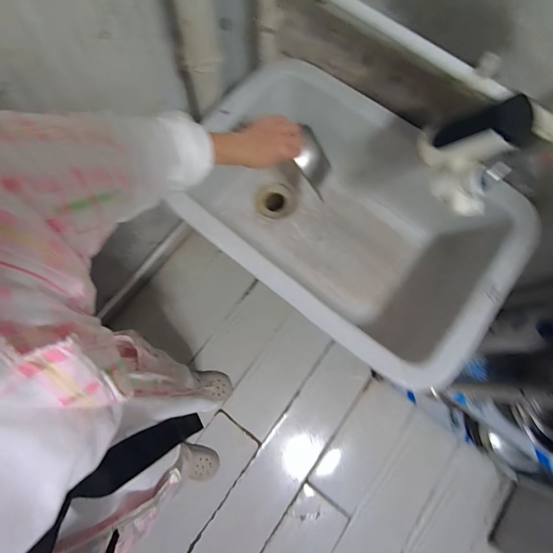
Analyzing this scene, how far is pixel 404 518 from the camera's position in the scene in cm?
121.8

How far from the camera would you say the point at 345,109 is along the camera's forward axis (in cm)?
63.6

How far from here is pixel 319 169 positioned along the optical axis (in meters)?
0.633

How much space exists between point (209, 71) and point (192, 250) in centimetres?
77.0

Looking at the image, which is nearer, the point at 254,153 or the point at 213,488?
the point at 254,153

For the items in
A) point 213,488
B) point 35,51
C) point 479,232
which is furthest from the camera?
point 213,488

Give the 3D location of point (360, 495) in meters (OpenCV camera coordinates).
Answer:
(0.297, 0.779, 1.204)

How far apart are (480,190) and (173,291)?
1.150 meters

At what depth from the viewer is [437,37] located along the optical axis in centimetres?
47.5

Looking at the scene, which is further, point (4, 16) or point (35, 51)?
point (35, 51)

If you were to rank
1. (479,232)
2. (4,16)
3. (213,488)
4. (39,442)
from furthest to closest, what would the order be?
(213,488), (479,232), (4,16), (39,442)

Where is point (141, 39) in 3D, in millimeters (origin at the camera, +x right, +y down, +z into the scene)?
(-267, -466, 642)

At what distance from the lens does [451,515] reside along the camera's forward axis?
120.1 cm

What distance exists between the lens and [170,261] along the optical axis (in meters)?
1.357

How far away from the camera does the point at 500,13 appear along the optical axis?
424 millimetres

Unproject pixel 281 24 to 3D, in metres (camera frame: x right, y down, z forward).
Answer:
(0.009, -0.470, 0.612)

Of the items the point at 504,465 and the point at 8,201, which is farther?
the point at 504,465

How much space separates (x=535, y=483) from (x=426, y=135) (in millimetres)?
1235

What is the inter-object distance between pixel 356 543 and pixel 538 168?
1333 mm

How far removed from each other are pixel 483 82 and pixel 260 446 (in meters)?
1.212

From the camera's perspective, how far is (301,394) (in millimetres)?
1295

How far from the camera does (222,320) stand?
4.412 ft

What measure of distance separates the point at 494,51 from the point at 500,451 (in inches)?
47.36
